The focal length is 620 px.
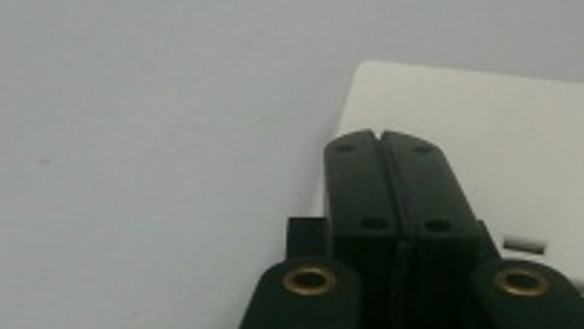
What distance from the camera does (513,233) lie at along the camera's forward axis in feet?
0.389

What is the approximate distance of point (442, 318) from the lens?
0.085m

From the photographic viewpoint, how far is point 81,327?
0.149 meters

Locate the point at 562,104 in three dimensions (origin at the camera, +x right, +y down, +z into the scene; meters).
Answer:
(0.059, -0.013, 0.133)

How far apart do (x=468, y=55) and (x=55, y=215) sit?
0.399ft

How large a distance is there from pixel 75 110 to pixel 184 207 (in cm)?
5.2

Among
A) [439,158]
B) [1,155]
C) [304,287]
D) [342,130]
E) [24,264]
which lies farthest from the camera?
[1,155]

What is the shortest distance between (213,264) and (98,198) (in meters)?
0.040

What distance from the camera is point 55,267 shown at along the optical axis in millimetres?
160

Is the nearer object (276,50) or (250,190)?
(250,190)

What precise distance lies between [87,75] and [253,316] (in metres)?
0.147

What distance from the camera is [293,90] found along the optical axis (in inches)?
7.09

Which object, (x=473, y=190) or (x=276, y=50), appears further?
(x=276, y=50)

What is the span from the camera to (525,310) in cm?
6.9

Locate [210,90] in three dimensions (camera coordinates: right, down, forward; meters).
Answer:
(-0.023, -0.021, 0.186)

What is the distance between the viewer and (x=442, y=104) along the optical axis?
0.139m

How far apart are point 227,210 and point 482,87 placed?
0.228 ft

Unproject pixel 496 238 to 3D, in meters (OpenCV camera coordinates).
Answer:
(0.040, 0.015, 0.118)

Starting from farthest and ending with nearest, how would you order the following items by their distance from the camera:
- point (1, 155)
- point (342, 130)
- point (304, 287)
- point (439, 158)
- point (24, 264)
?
1. point (1, 155)
2. point (24, 264)
3. point (342, 130)
4. point (439, 158)
5. point (304, 287)

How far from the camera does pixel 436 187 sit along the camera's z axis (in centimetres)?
9.7

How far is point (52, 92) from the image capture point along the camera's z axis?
196 mm
